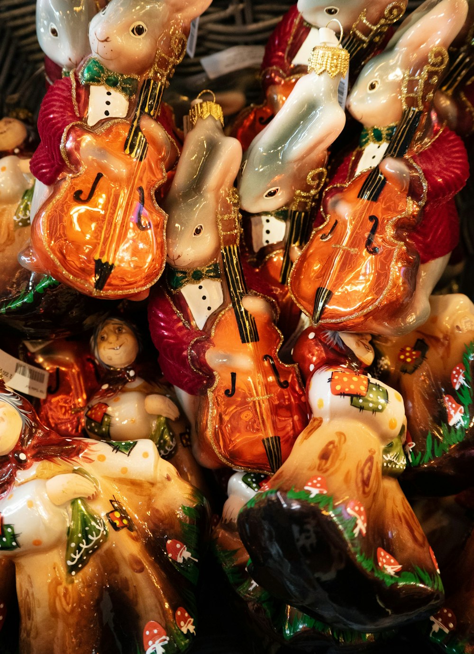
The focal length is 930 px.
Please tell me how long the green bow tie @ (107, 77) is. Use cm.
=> Maybe 2.1 cm.
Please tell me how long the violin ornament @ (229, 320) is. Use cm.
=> Maybe 13.7 cm.
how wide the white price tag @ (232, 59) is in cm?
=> About 1.0 cm across.
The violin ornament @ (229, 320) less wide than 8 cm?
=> yes
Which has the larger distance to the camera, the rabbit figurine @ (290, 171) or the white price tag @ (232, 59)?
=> The white price tag, by depth.
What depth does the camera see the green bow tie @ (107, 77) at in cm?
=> 34.4 cm or so.
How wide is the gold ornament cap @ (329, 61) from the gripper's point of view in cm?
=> I'd estimate 1.4 cm.
